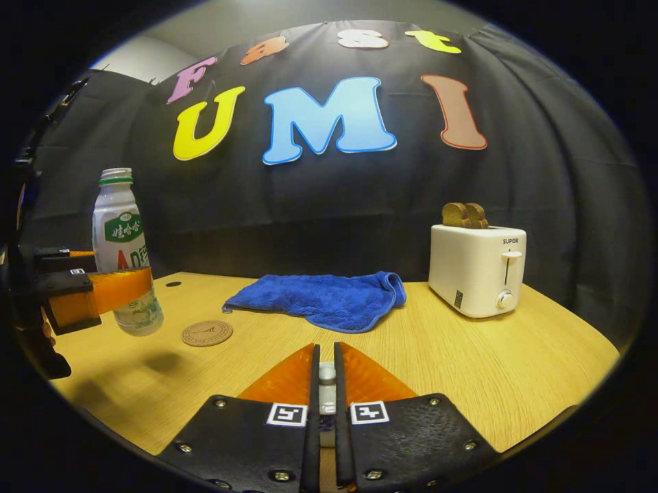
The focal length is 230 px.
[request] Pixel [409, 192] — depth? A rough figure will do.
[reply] 52 cm
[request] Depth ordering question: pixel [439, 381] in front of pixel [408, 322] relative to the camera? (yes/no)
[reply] Yes
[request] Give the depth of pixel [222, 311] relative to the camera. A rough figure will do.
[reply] 38 cm
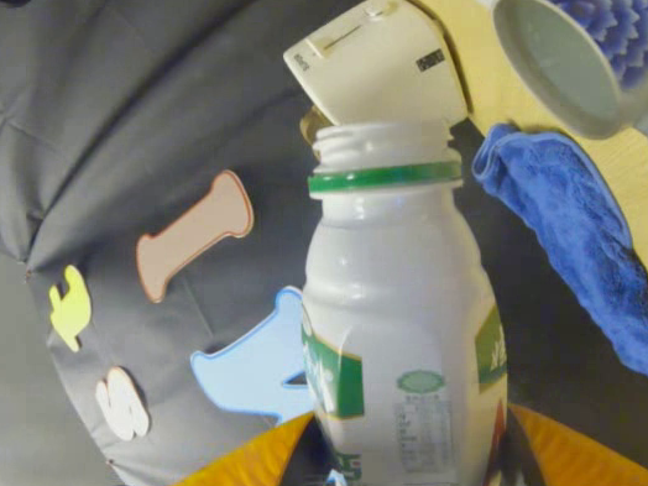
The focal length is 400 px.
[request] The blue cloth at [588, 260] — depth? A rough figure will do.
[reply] 31 cm
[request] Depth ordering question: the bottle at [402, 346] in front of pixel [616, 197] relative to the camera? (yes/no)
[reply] Yes
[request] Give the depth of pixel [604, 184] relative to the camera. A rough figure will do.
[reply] 25 cm
